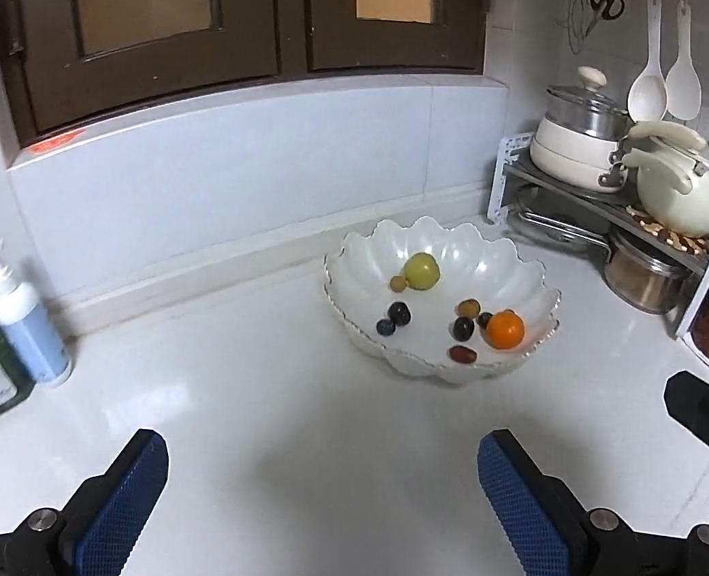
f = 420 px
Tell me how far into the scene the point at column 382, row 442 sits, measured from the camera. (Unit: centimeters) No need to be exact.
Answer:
around 38cm
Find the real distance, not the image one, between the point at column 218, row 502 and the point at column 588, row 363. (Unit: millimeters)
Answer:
around 447mm
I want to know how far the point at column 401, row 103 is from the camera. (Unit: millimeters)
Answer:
around 574mm
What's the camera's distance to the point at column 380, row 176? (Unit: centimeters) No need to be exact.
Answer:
around 63cm
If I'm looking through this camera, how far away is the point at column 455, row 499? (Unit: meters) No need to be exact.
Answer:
around 0.33m
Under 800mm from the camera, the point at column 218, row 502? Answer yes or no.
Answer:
yes
